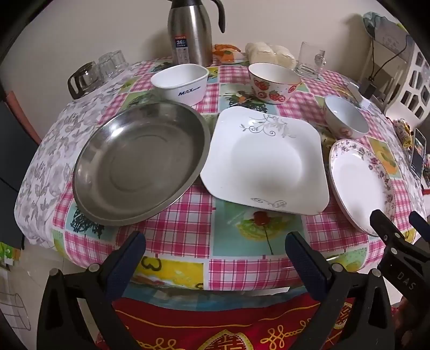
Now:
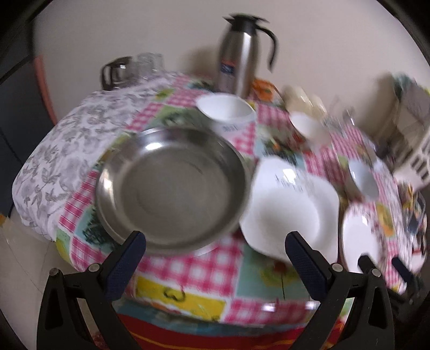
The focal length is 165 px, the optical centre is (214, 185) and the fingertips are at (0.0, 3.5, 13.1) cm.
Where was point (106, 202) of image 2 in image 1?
[83, 191]
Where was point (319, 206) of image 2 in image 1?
[297, 146]
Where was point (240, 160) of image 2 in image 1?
[197, 117]
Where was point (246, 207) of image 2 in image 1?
[207, 159]
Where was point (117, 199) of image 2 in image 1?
[92, 186]
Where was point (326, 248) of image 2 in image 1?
[314, 188]
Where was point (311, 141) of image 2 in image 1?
[277, 84]
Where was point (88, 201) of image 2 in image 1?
[72, 196]
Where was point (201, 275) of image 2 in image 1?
[173, 238]
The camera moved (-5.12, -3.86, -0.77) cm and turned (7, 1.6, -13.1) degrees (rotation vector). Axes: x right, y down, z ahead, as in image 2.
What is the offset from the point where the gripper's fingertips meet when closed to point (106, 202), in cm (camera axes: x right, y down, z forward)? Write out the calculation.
In image 1: (83, 191)
Lens distortion: too large to triangulate
Estimated depth ~ 19.6 cm
Right of the camera ~ -15.2 cm
Down from the camera ~ 2.4 cm
From the fingertips = (right, down, depth) - fingertips = (-15.2, 2.4, 19.6) - (0.0, 3.5, 13.1) = (-15.2, -1.1, 6.5) cm
Between the fingers? no
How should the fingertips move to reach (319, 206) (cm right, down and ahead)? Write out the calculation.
In image 1: (297, 146)
Lens distortion: too large to triangulate
Estimated depth ~ 24.6 cm
Right of the camera ~ 18.4 cm
Down from the camera ~ 3.8 cm
From the fingertips = (right, down, depth) - fingertips = (18.4, 3.8, 24.6) - (0.0, 3.5, 13.1) = (18.4, 0.3, 11.5) cm
Between the fingers? no
